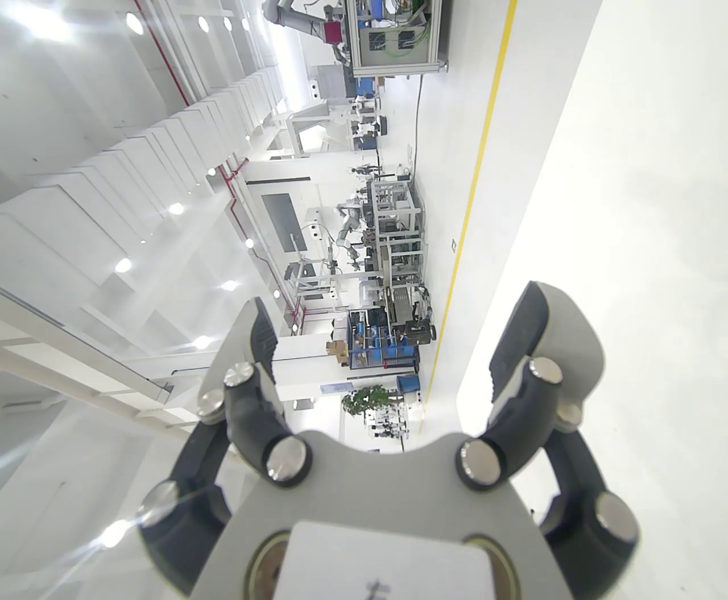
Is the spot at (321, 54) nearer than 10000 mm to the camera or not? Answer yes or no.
Yes.
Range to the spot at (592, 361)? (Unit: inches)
2.9
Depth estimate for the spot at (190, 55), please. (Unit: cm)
382.9
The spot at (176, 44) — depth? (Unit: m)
3.650
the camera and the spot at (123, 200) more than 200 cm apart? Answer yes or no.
Yes.
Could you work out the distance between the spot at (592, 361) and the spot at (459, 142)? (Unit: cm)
273.0
